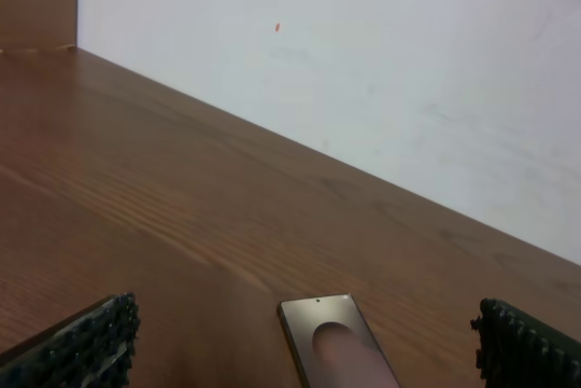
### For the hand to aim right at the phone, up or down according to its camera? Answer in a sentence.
Go down.

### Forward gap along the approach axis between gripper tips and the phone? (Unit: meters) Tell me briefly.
0.123 meters more.

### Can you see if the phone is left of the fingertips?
No

